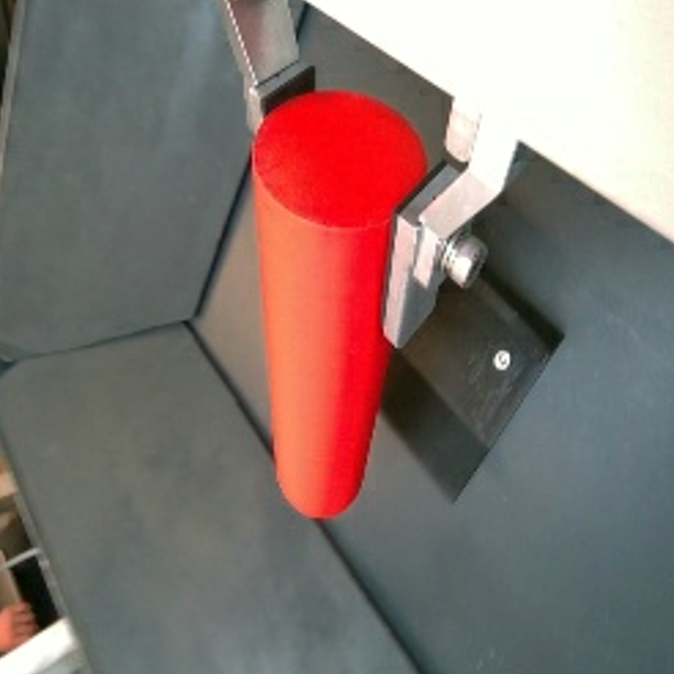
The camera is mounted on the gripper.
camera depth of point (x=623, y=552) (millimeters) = 274
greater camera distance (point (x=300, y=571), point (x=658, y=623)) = point (x=300, y=571)
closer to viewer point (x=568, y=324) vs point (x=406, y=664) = point (x=568, y=324)
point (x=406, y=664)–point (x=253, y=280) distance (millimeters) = 292
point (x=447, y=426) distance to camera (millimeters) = 315
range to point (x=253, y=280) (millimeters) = 426
